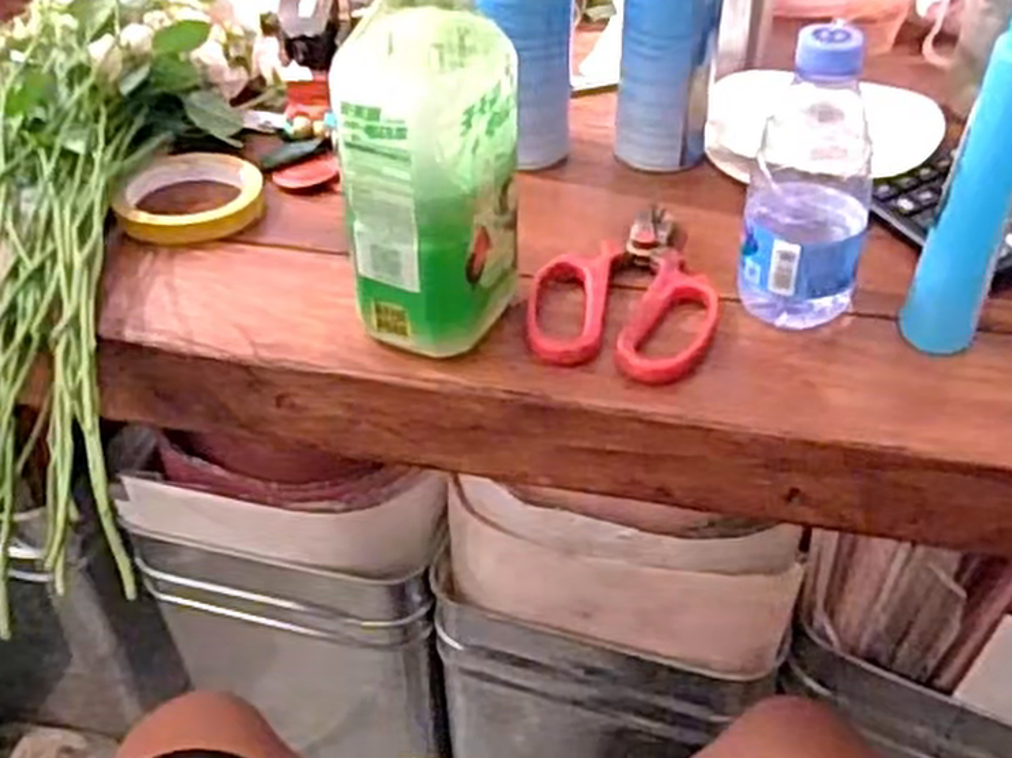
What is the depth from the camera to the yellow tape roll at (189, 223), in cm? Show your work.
Edges: (113, 208), (264, 189)
Physical size across the line of sight ≈ 10.2 cm
Apparent size = √((264 − 113)² + (208 − 189)²) = 152 px
Focal length ≈ 1040 px
Distance = focal length × physical size / apparent size = 1040 × 10.2 / 152 = 69.8 cm
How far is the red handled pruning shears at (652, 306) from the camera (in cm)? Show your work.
Edges: (526, 306), (719, 306)
Physical size across the line of sight ≈ 11.5 cm
Apparent size = 719 − 526 = 193 px
Distance = focal length × physical size / apparent size = 1040 × 11.5 / 193 = 62.0 cm
